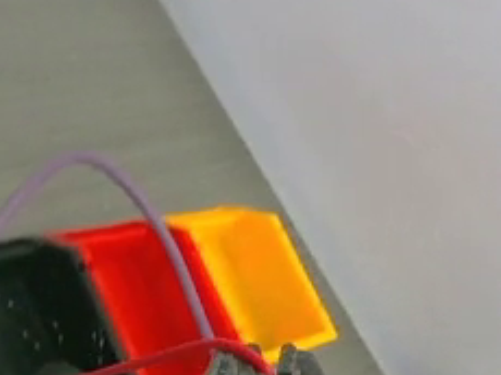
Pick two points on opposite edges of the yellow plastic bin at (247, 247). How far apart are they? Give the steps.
Real size: about 16.7 cm
Opposite edges: (217, 207), (304, 348)
Apparent size = sqrt((304 - 217)^2 + (348 - 207)^2) = 166 px
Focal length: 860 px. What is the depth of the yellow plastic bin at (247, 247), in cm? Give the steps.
Depth = focal length * real size / apparent size = 860 * 16.7 / 166 = 86.5 cm
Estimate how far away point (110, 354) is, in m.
0.67
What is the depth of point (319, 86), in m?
1.00
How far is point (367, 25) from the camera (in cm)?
95.0
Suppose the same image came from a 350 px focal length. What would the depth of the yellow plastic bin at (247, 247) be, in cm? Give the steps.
Depth = focal length * real size / apparent size = 350 * 16.7 / 166 = 35.2 cm
